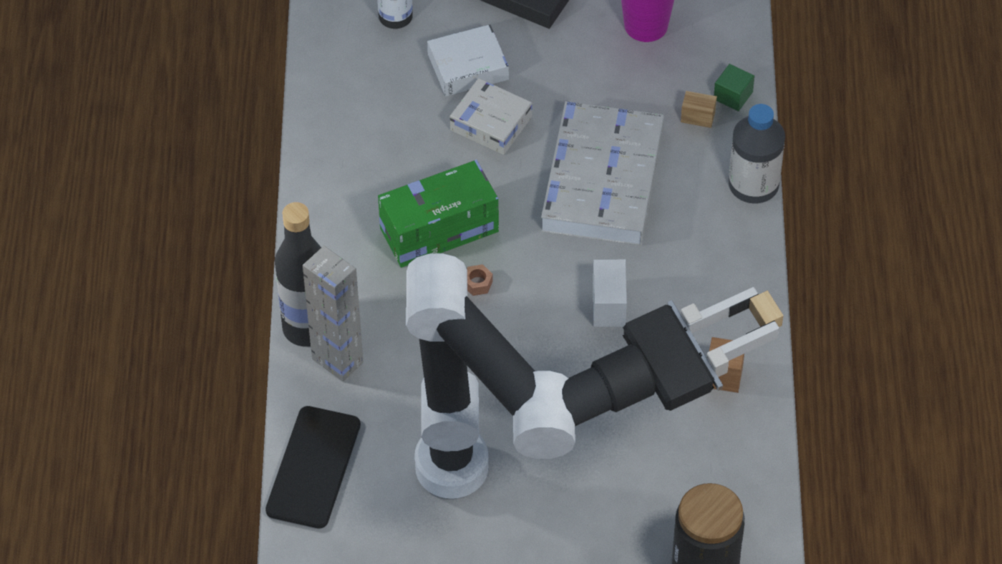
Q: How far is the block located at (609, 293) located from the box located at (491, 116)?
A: approx 1.0 feet
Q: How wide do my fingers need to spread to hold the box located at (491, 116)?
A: I'd put it at 0.3 feet.
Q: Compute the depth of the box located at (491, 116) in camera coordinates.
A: It's about 12.4 feet away.
